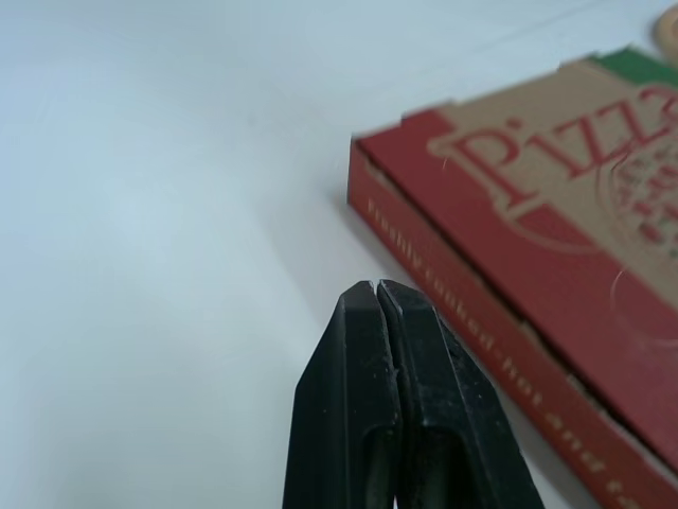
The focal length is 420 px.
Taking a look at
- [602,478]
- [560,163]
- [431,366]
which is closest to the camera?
[431,366]

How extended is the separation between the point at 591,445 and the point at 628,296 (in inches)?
2.19

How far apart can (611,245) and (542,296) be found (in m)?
0.045

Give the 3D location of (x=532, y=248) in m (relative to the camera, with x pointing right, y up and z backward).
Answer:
(0.076, 0.003, -0.168)

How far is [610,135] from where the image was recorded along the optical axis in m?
0.218

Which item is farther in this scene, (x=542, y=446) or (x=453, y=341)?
(x=542, y=446)

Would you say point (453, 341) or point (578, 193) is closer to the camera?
point (453, 341)

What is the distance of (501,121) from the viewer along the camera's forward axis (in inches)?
8.68

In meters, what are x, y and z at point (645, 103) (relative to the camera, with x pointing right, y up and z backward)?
(0.175, 0.088, -0.239)

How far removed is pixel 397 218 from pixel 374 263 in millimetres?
32

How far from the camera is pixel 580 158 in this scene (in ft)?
0.672

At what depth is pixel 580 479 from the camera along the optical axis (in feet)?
0.508

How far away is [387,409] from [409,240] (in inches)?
5.72

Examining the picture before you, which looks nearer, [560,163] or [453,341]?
[453,341]

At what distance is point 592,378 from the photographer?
0.134 m

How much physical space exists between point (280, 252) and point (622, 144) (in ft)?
0.610

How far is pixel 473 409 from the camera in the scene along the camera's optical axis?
6.0 cm

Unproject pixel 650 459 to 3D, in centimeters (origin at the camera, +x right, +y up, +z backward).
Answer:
(9.1, -6.0, -12.3)

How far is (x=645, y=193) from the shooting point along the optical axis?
192 millimetres

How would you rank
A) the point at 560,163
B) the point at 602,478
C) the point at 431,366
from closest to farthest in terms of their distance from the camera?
the point at 431,366 < the point at 602,478 < the point at 560,163

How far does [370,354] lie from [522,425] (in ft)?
0.440

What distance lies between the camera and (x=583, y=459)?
0.147 meters

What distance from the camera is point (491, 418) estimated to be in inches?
2.35
